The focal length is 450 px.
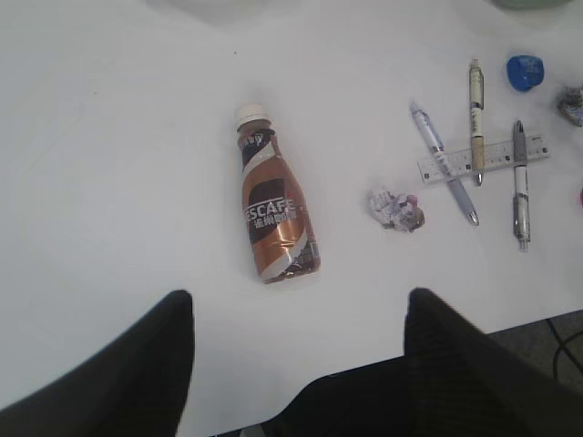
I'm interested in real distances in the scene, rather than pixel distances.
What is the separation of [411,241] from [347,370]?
0.146 metres

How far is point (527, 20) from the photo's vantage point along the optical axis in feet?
1.842

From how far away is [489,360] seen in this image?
0.083 metres

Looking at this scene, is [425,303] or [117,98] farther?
[117,98]

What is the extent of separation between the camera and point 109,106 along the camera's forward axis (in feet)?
1.418

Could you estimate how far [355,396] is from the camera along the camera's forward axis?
1.534 feet

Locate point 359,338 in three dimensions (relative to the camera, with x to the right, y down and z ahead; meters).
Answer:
(0.066, 0.133, 0.443)

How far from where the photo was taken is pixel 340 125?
48.0cm

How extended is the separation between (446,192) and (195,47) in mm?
308

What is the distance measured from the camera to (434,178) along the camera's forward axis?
1.586ft

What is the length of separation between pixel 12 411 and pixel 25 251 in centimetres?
37.8

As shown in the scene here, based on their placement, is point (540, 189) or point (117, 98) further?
point (540, 189)

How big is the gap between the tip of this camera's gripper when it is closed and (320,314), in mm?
328

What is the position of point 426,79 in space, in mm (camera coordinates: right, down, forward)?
(153, -141, 514)

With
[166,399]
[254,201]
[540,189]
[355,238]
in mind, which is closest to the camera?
[166,399]

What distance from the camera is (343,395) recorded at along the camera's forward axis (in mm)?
462

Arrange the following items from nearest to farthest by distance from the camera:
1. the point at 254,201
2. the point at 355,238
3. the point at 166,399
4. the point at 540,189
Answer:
the point at 166,399, the point at 254,201, the point at 355,238, the point at 540,189

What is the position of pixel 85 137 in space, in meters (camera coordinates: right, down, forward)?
(-0.194, -0.061, 0.422)

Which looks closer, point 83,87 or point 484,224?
point 83,87

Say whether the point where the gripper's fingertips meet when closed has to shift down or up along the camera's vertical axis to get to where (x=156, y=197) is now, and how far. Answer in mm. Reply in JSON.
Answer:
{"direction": "up", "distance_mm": 38}

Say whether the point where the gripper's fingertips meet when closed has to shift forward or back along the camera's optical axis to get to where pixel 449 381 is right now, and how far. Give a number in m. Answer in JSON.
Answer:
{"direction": "back", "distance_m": 0.029}

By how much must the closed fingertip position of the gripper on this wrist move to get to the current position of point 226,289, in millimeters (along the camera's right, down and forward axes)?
(-65, 50, 303)

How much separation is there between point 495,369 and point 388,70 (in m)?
0.467

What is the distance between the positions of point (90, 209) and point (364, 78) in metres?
0.313

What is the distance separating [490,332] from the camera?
0.476 metres

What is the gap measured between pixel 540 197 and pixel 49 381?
0.531 meters

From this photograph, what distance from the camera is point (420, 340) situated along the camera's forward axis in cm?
10.7
